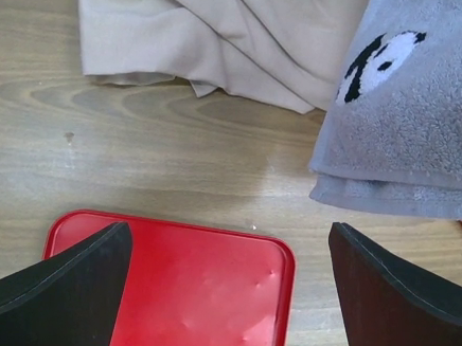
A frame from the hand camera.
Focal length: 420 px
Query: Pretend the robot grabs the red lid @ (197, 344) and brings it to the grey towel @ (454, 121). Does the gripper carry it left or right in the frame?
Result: right
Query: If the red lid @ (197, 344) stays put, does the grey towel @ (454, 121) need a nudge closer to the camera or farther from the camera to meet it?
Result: farther
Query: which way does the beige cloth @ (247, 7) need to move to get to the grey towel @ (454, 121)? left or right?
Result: right
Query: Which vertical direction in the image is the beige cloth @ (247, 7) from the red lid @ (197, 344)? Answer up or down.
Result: up
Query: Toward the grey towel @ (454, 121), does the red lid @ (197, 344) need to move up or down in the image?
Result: up
